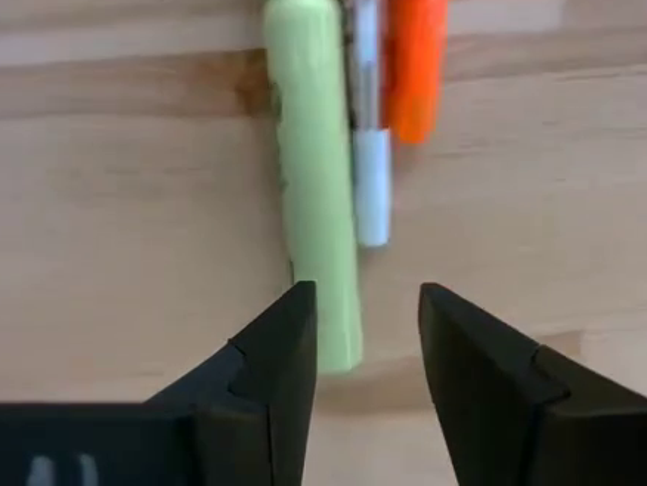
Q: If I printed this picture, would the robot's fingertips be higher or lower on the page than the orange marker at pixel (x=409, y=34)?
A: lower
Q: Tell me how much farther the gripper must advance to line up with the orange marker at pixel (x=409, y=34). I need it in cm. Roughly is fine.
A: 3
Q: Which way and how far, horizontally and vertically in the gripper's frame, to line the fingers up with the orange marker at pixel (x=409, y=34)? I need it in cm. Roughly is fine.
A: right by 1, up by 6
